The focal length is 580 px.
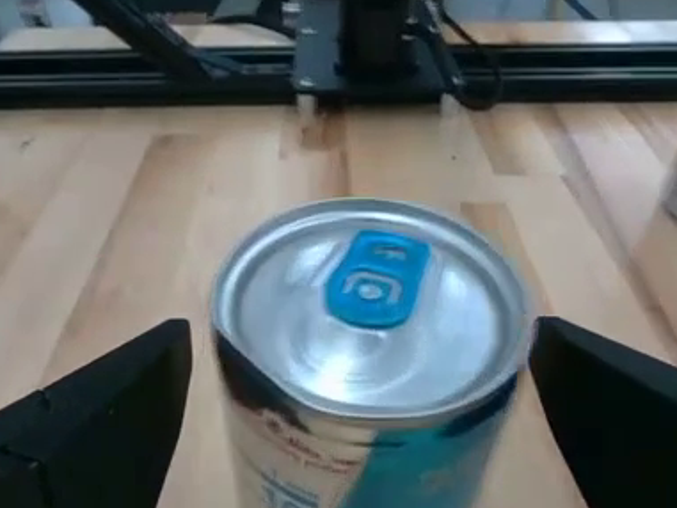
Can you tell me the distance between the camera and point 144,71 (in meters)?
0.456

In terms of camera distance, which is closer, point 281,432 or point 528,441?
point 281,432

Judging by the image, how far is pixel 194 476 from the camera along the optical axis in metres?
0.213

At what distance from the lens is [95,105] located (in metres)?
0.440

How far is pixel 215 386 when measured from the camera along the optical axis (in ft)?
0.804

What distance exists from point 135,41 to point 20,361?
0.258 meters

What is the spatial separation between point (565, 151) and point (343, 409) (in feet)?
1.180

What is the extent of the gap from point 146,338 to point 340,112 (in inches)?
14.29

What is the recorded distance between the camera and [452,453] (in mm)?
88

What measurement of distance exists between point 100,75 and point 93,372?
1.407 ft

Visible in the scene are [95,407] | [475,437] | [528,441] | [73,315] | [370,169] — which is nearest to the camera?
[95,407]

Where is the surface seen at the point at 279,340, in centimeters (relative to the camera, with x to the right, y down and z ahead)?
(-0.9, 1.3, 8.8)

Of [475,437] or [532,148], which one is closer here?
[475,437]

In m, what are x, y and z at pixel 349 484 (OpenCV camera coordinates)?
(0.001, 0.035, 0.088)

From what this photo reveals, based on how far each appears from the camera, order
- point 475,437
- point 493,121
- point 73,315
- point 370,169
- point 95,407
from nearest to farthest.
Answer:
point 95,407 < point 475,437 < point 73,315 < point 370,169 < point 493,121

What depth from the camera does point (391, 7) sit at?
40.5cm

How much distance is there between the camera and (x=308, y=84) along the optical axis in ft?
1.364

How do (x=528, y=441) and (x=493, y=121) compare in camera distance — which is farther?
(x=493, y=121)

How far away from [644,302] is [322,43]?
0.305 meters

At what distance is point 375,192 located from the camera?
35.4 cm

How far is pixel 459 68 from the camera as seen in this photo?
46.6cm

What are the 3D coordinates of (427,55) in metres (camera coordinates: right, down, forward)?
(0.068, -0.154, 0.446)

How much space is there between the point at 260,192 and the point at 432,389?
0.283m
